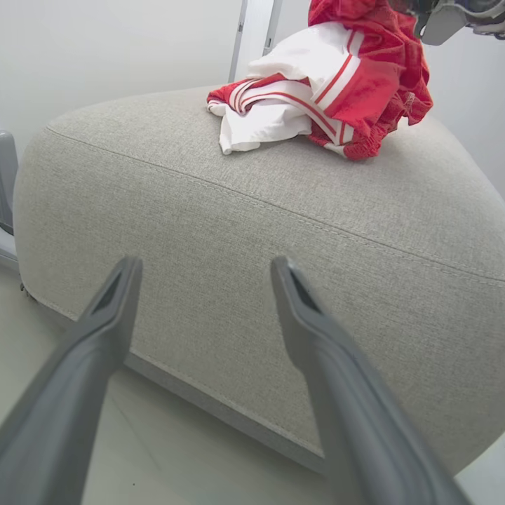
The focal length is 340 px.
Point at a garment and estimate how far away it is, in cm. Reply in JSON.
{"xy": [332, 88], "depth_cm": 29.2}
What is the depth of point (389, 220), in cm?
26.8
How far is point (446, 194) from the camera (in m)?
0.30
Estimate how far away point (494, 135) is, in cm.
116.5
